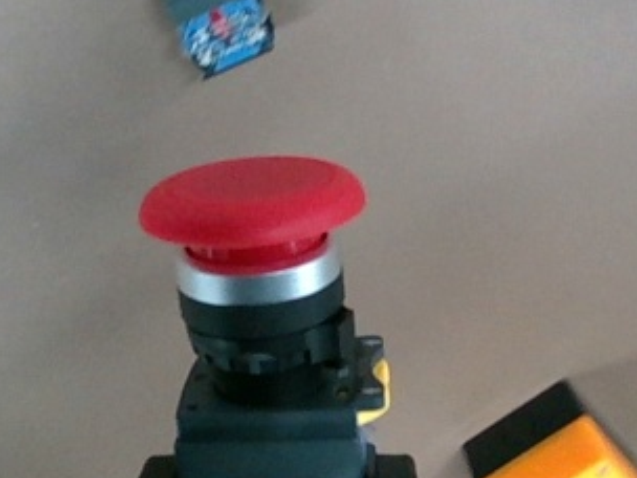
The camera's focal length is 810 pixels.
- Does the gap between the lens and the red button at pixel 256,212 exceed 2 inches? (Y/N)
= Y
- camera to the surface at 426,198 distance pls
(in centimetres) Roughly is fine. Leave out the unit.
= 39
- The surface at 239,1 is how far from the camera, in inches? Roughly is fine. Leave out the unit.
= 12
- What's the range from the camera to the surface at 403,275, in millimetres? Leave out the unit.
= 410
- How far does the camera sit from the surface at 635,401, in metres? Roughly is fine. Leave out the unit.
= 0.45
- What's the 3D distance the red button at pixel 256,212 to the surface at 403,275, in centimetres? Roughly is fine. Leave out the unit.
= 28
